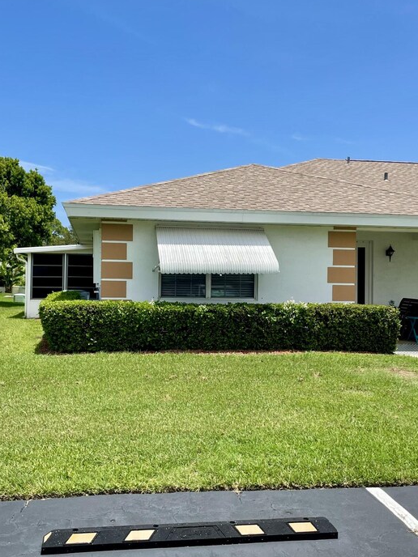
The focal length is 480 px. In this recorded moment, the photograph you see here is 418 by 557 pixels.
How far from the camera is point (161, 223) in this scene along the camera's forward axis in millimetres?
12157

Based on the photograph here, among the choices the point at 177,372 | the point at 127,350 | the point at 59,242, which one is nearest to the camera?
the point at 177,372

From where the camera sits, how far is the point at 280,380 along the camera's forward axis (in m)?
8.24

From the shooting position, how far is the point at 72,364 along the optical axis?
9199 millimetres

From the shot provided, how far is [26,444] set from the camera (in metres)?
5.12

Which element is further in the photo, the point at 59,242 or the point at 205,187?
the point at 59,242

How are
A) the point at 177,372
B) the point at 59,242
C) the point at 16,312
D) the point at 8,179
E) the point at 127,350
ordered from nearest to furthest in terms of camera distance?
1. the point at 177,372
2. the point at 127,350
3. the point at 16,312
4. the point at 8,179
5. the point at 59,242

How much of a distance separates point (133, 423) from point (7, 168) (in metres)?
36.9

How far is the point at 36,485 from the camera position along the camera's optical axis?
4163 mm

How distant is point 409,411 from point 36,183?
125 ft

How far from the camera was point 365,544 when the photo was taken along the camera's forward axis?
11.2 feet

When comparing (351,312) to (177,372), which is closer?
(177,372)

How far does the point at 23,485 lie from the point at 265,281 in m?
9.21

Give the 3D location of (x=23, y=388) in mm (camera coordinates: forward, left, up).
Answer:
(7501, 2894, -1707)

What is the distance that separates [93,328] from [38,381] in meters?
2.86

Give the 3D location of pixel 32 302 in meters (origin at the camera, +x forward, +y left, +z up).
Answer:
(19.84, 7.28, -0.98)

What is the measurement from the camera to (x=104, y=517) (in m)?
3.72

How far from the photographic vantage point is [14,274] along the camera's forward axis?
1299 inches

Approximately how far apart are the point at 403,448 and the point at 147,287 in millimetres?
8116

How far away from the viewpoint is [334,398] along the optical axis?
7.18 metres

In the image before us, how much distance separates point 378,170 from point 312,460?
15969 mm

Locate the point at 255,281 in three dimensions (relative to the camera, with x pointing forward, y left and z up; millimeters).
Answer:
(12589, -1215, -71)

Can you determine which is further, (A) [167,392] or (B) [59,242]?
(B) [59,242]
